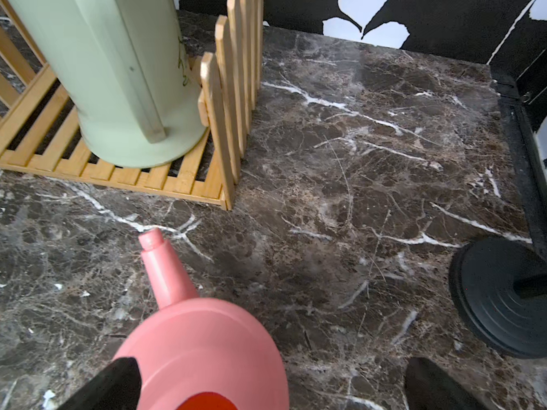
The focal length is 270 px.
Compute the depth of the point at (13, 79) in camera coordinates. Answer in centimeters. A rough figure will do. 38
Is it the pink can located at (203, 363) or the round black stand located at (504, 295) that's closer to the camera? pink can
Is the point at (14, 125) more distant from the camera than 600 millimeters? Nope
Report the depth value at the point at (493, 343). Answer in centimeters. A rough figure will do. 26
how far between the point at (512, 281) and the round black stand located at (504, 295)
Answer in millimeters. 18
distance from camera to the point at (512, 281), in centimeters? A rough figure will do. 28
